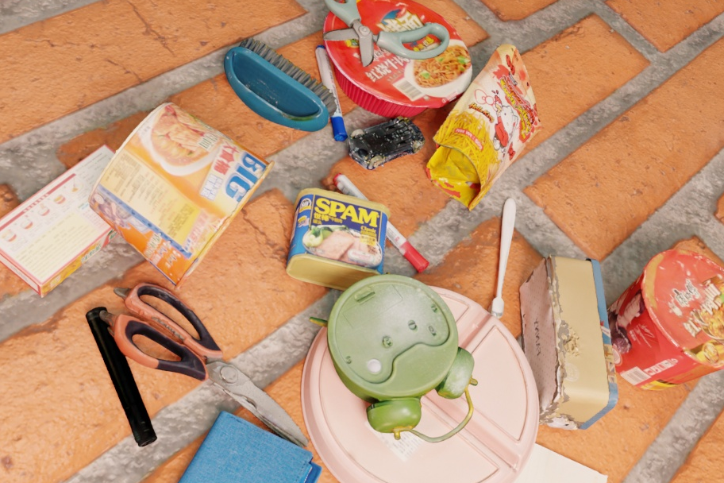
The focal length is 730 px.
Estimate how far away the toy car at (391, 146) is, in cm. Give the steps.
Opposite edges: (350, 155), (419, 128)
Physical size across the view ~ 8.8 cm
Apparent size = sqrt((419 - 350)**2 + (155 - 128)**2) = 74 px
Depth = focal length * physical size / apparent size = 730 * 8.8 / 74 = 86.8 cm
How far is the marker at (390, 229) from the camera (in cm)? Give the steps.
Opposite edges: (335, 175), (425, 269)
Physical size across the view ~ 14.4 cm
Apparent size = sqrt((425 - 335)**2 + (269 - 175)**2) = 130 px
Depth = focal length * physical size / apparent size = 730 * 14.4 / 130 = 80.9 cm
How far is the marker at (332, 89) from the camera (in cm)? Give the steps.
Opposite edges: (320, 44), (341, 141)
Physical size across the view ~ 12.1 cm
Apparent size = sqrt((341 - 320)**2 + (141 - 44)**2) = 99 px
Depth = focal length * physical size / apparent size = 730 * 12.1 / 99 = 89.2 cm
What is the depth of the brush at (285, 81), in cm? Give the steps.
Opposite edges: (225, 54), (327, 124)
Physical size across the view ~ 14.2 cm
Apparent size = sqrt((327 - 225)**2 + (124 - 54)**2) = 124 px
Depth = focal length * physical size / apparent size = 730 * 14.2 / 124 = 83.6 cm
